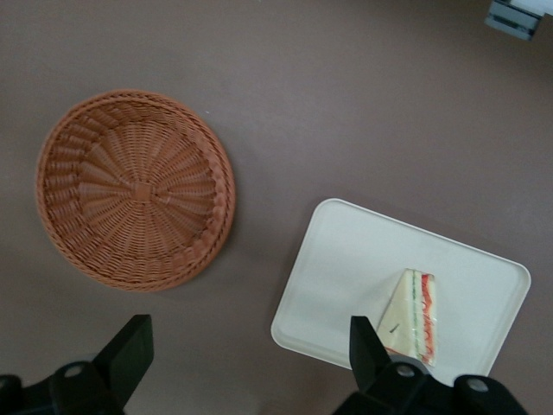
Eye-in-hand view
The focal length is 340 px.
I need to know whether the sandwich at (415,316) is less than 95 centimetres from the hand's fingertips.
Yep
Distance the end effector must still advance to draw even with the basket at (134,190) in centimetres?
37.3
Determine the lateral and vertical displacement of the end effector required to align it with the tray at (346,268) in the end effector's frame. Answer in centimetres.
12.5 right; 10.4 down
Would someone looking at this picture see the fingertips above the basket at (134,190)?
Nope
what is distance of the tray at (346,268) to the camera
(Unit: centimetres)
55.1
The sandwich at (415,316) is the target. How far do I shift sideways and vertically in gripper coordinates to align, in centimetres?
21.8 right; 15.7 down
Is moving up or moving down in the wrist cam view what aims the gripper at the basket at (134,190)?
up
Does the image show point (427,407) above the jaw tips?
Nope
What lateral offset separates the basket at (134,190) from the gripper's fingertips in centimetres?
21.3 left
